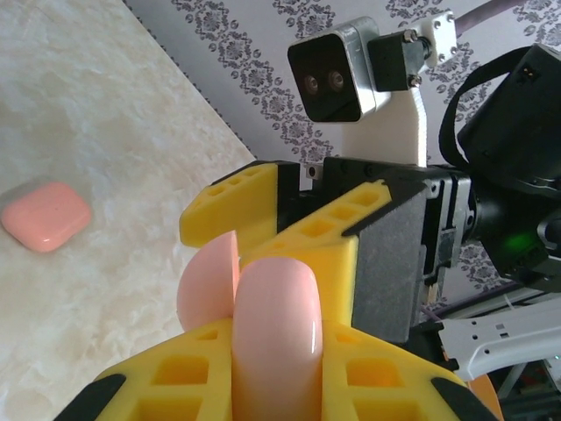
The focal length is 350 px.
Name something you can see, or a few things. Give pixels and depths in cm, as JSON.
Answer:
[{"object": "pale pink charging case", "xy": [276, 342], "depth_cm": 6.8}, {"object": "salmon-pink shut case", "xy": [46, 216], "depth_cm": 25.7}]

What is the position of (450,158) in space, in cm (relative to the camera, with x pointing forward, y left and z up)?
(20.8, -10.7, 3.3)

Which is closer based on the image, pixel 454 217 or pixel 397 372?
pixel 397 372

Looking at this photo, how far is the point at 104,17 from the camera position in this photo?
477 millimetres

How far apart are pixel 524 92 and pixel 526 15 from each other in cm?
46.2

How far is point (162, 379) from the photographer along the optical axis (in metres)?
0.068

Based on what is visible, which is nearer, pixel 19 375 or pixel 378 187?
pixel 378 187

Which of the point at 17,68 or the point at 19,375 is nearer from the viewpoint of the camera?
the point at 19,375

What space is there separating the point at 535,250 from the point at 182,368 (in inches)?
8.81

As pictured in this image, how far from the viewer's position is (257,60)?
0.605m

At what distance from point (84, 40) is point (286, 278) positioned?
18.65 inches

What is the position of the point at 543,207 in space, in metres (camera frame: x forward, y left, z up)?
(0.205, -0.162, 0.004)

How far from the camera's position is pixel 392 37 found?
140mm

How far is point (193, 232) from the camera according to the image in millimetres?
169

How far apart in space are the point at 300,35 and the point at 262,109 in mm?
142

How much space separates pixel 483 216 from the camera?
20.4cm

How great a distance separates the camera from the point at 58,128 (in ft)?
1.079

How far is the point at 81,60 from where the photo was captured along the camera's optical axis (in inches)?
15.69
